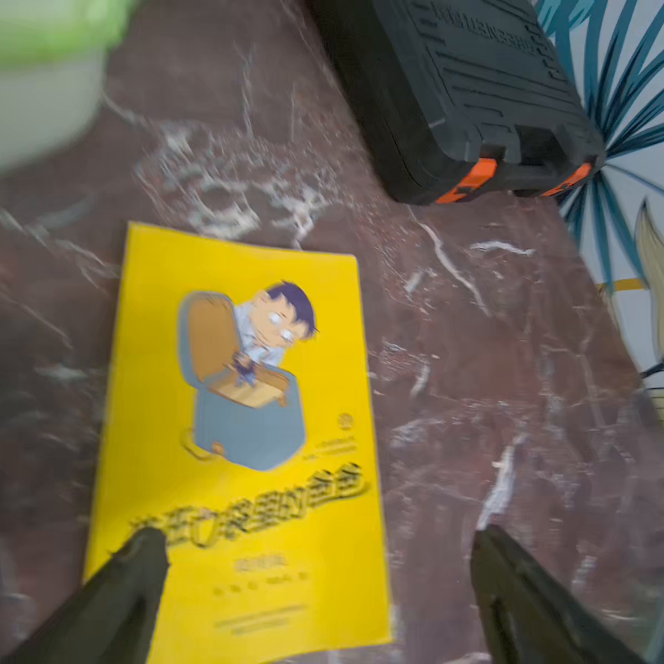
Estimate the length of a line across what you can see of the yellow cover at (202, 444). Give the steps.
Physical size ≈ 15.5 cm
Opposite edges: (103, 444), (374, 444)
Size in the image = 374 - 103 = 271 px
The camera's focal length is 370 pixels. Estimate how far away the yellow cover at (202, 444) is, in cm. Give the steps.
Distance from the camera = focal length · physical size / size in the image = 370 · 15.5 / 271 = 21.2 cm
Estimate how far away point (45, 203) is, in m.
0.208
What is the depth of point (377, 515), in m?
0.232
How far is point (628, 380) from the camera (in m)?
0.495
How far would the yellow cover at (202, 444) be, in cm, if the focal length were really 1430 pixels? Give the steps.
Distance from the camera = focal length · physical size / size in the image = 1430 · 15.5 / 271 = 81.8 cm
